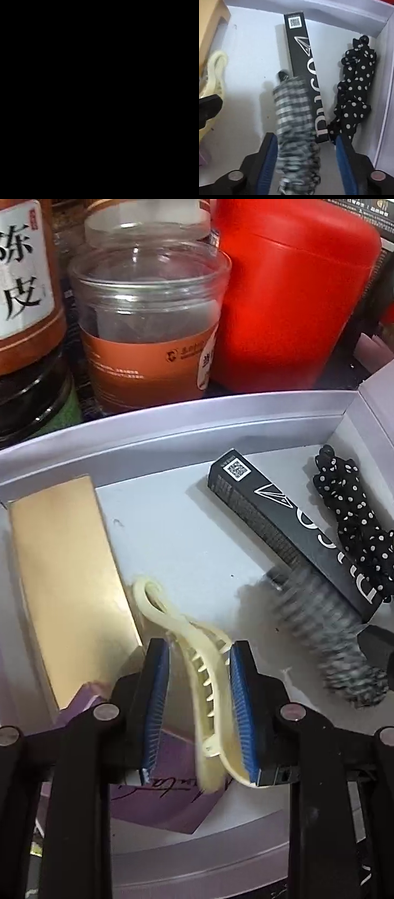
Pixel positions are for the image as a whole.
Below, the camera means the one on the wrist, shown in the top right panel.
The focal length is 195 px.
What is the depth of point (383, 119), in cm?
12.2
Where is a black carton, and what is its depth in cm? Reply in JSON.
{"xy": [302, 61], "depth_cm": 16.1}
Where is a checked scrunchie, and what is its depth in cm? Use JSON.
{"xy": [296, 140], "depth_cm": 14.2}
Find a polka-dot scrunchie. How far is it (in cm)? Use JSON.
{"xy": [355, 86], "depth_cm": 15.8}
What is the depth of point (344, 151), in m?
0.10
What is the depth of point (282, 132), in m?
0.15
